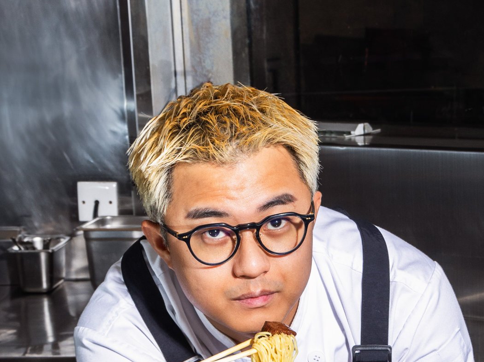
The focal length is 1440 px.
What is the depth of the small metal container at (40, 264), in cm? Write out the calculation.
Endpoints: (3, 245), (67, 245)
Real size ~ 15.2 cm
Size in pixels = 67 - 3 = 64 px
Distance from the camera = focal length * real size / size in pixels = 1440 * 15.2 / 64 = 342.0 cm
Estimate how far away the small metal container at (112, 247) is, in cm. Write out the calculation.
Endpoints: (98, 218), (98, 285)
Real size ~ 15.9 cm
Size in pixels = 285 - 218 = 67 px
Distance from the camera = focal length * real size / size in pixels = 1440 * 15.9 / 67 = 341.7 cm
